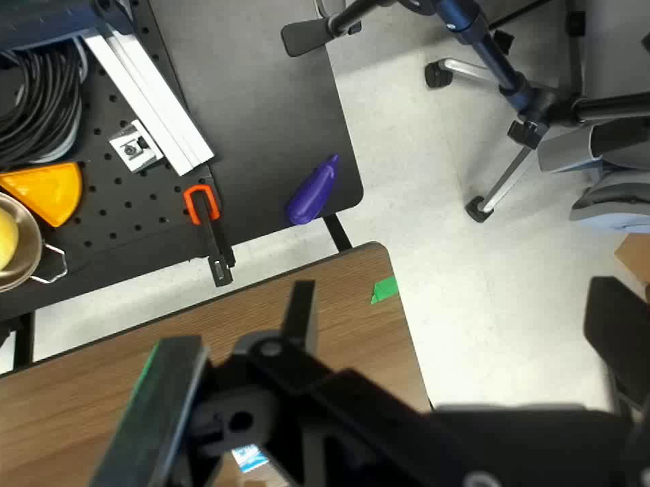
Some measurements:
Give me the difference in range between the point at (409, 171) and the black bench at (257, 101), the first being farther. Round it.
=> about 29 in
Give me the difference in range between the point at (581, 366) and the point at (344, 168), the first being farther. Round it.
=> about 38 in
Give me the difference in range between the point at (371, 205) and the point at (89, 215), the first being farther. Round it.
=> about 29 in
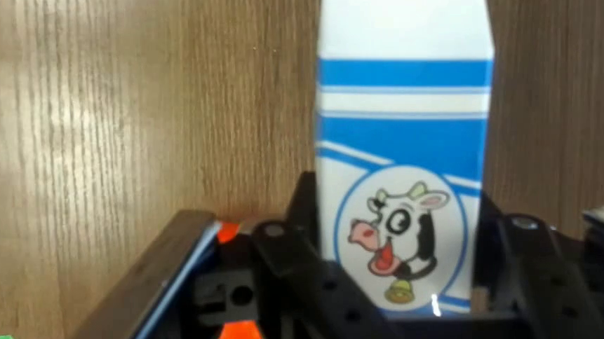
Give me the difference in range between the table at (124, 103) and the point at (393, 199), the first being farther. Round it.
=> about 6 in
